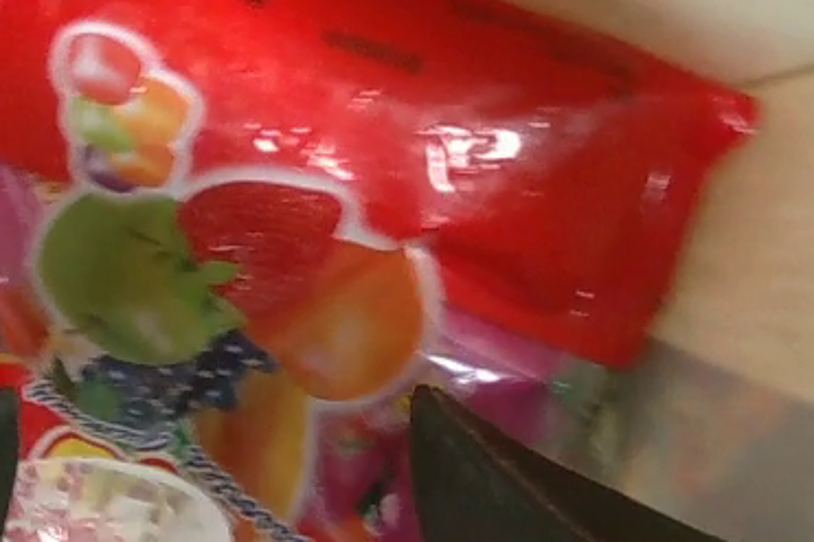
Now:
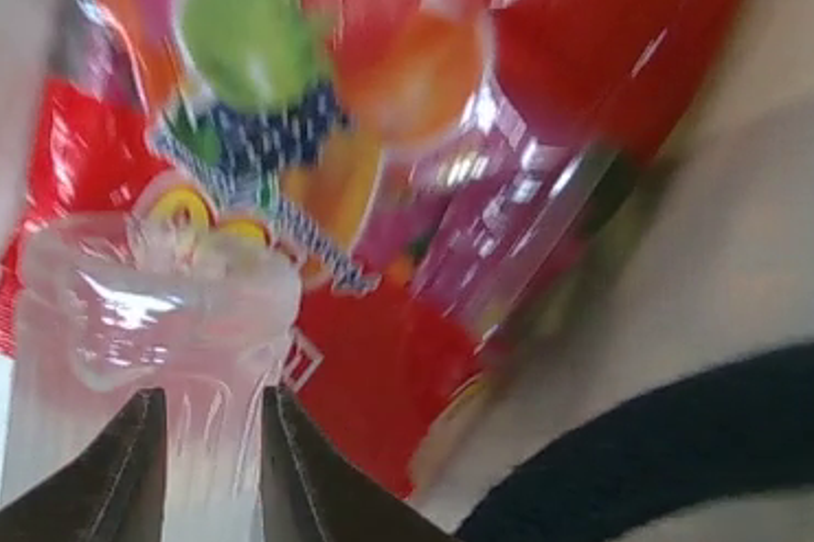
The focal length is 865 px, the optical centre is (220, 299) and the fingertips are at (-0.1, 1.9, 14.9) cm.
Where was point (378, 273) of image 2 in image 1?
out of view
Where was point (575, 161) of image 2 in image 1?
[543, 387]
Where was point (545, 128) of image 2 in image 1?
[503, 359]
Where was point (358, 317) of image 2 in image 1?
out of view
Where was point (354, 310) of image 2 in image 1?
out of view
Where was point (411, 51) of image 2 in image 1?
[334, 296]
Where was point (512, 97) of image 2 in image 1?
[460, 331]
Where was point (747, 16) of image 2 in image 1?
[731, 195]
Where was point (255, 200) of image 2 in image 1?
[170, 441]
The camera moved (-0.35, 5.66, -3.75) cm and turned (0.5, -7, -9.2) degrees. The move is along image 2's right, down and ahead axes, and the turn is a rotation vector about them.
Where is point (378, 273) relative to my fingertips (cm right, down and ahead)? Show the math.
Same point in image 1: out of view, so can't triangulate
Estimated depth ≈ 19.5 cm
Right of the camera = (x - centre x) * depth / focal length = (378 - 220) * 19.5 / 865 = 3.6 cm
Down from the camera = (y - centre y) * depth / focal length = (273 - 299) * 19.5 / 865 = -0.6 cm
From the fingertips = (right, down, depth) - fingertips = (3.6, -0.6, 19.5) - (-0.1, 1.9, 14.9) = (3.7, -2.5, 4.6) cm
Between the fingers? no
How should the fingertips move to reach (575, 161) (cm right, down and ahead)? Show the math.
Same point in image 1: (543, 387)
Lens distortion: small
Corrected for the turn = (543, 387) rotated by (-0.5, 7, 9.2) degrees = (649, 462)
Disparity in y = 462 - 161 = 301 px
Pixels from centre = 462 - 299 = 163 px
Depth = (focal length * move down - pixels from centre * move ahead) / disparity = (865 * 5.66 - 163 * (-3.75)) / 301 = (4895.9 - (-611.25)) / 301 = 5507.15 / 301 = 18.3 cm
Right of the camera = (x - centre x) * depth / focal length = (575 - 220) * 18.3 / 865 = 7.5 cm
Down from the camera = (y - centre y) * depth / focal length = (161 - 299) * 18.3 / 865 = -2.9 cm
From the fingertips = (right, down, depth) - fingertips = (7.5, -2.9, 18.3) - (-0.1, 1.9, 14.9) = (7.6, -4.8, 3.4) cm
Between the fingers? no
